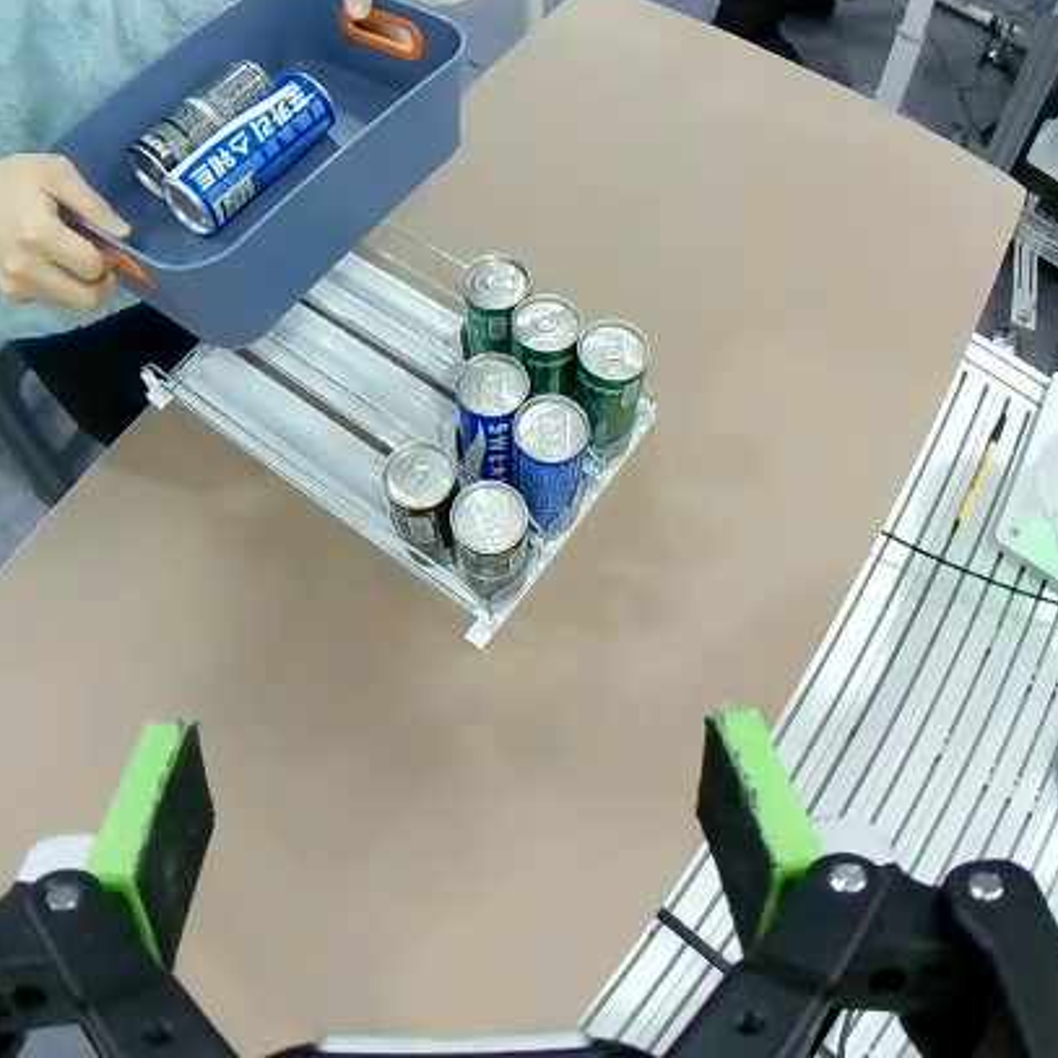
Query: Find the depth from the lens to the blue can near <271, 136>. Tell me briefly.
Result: 629 mm from the camera.
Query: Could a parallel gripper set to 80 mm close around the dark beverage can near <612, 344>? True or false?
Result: true
